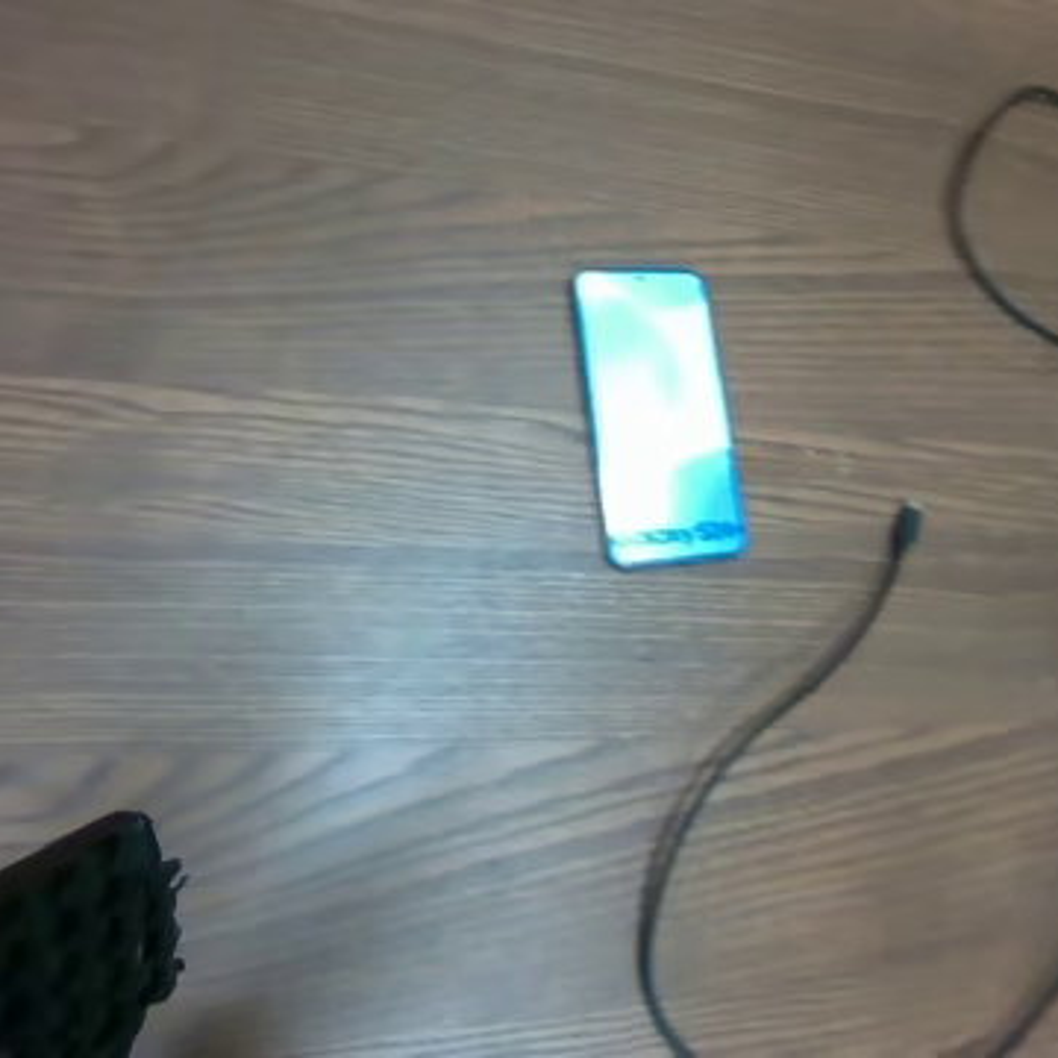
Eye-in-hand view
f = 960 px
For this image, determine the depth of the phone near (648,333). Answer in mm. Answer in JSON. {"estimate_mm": 499}
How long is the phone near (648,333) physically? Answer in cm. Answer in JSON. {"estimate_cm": 15.4}
